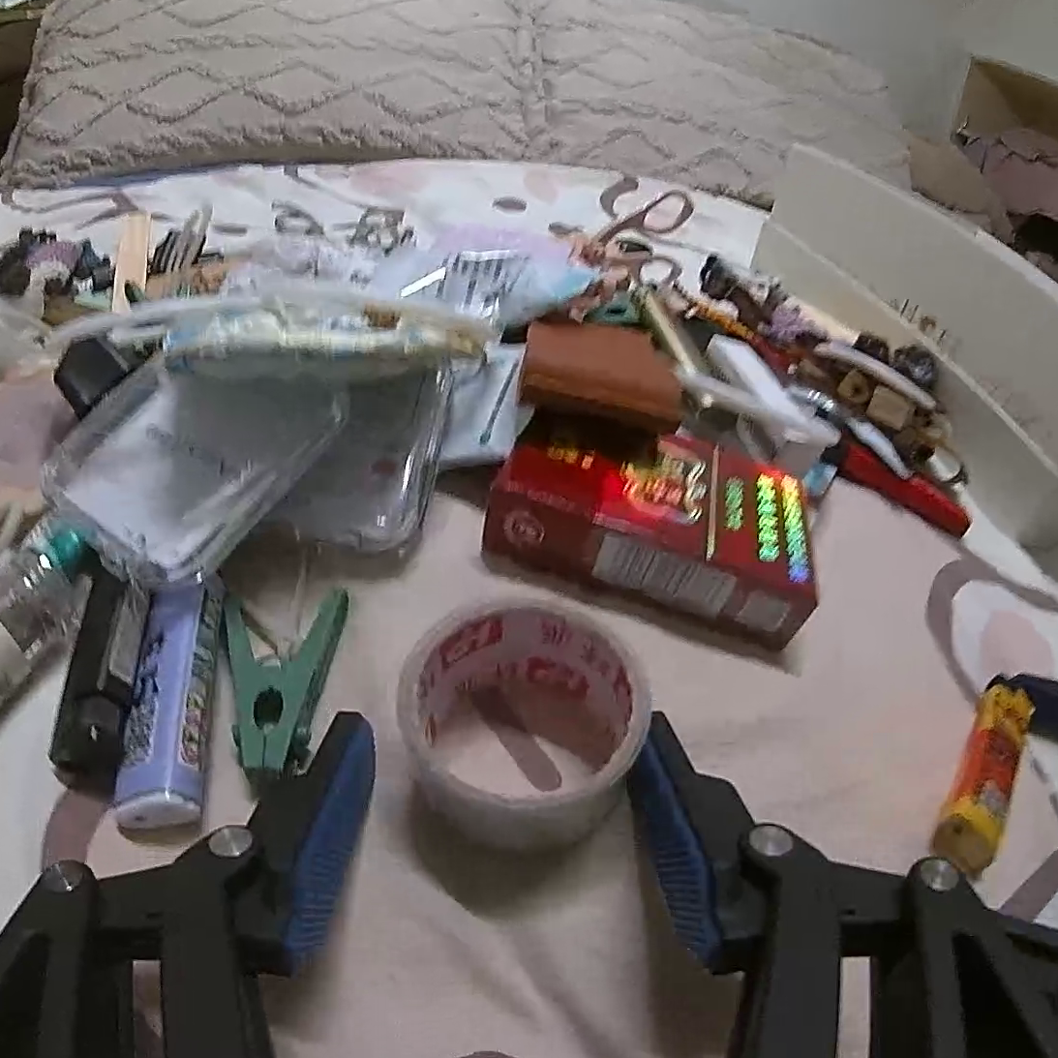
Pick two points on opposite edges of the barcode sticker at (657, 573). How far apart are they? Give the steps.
Actual span ≈ 3.5 cm
Opposite edges: (598, 554), (730, 597)
Span in pixels = sqrt((730 - 598)^2 + (597 - 554)^2) = 139 px
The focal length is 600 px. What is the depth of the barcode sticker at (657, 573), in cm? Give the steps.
Depth = focal length * actual span / span in pixels = 600 * 3.5 / 139 = 15.1 cm
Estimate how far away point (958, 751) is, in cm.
12.8
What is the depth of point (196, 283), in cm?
23.3
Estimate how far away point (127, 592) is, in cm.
12.1
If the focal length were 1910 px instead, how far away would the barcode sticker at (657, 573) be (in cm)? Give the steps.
Depth = focal length * actual span / span in pixels = 1910 * 3.5 / 139 = 48.1 cm
